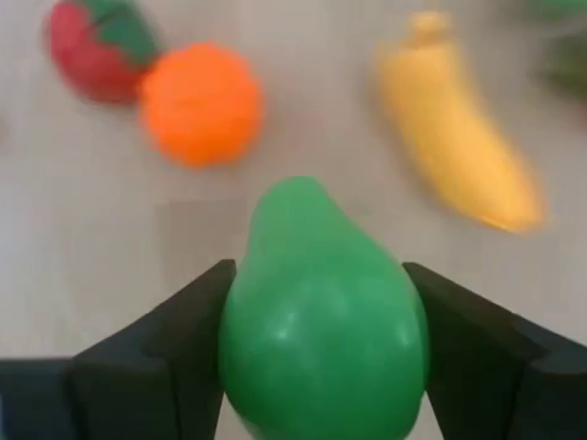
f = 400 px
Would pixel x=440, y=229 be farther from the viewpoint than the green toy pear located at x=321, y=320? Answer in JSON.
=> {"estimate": true}
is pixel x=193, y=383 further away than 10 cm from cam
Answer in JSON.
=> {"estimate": false}
